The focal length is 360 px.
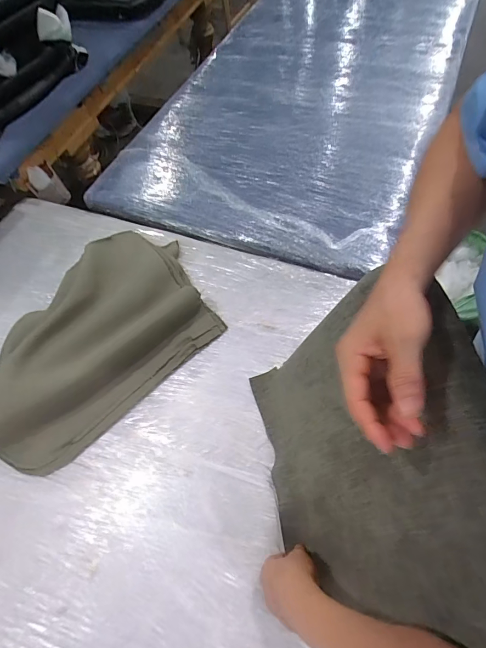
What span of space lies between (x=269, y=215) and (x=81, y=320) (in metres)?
0.51

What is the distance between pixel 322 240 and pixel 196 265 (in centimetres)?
31.5

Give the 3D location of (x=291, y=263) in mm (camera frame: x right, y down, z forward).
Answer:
(120, -147, 875)

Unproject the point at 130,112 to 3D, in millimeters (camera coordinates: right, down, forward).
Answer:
(-650, -1245, 2167)

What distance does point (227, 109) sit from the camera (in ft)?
3.84

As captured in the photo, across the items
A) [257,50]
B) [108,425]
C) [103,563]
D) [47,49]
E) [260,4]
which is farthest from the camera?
[260,4]

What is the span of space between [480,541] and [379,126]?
3.664ft

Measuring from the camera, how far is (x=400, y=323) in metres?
0.30

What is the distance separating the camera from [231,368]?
30.26 inches

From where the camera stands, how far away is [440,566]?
13.48 inches

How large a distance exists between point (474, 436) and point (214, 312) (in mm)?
596

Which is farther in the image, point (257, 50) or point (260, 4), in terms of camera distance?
point (260, 4)

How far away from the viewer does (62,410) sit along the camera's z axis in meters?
0.72

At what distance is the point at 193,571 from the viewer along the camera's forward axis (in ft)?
2.03

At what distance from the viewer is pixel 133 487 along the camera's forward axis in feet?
2.27

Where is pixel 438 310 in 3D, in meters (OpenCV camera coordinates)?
(0.212, -0.015, 0.378)

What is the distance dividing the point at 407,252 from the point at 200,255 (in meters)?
0.65

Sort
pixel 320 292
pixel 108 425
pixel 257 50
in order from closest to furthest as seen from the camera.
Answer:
pixel 108 425 → pixel 320 292 → pixel 257 50

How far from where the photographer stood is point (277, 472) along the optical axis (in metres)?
0.65

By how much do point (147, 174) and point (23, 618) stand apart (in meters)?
1.00

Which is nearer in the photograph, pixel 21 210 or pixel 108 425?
pixel 108 425

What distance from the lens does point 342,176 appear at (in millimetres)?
975

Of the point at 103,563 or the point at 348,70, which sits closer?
the point at 103,563
